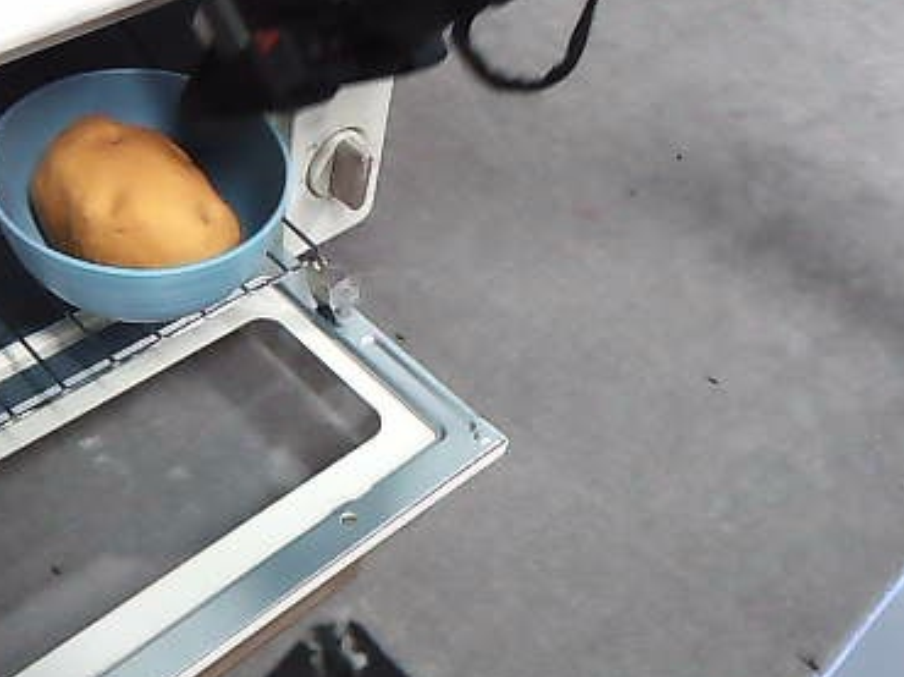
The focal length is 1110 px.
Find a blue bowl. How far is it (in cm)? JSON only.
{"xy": [245, 155], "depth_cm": 47.9}
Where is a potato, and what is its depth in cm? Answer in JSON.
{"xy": [118, 196], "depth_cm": 43.3}
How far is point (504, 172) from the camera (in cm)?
67.5
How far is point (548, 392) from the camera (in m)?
0.568
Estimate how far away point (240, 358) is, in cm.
56.4
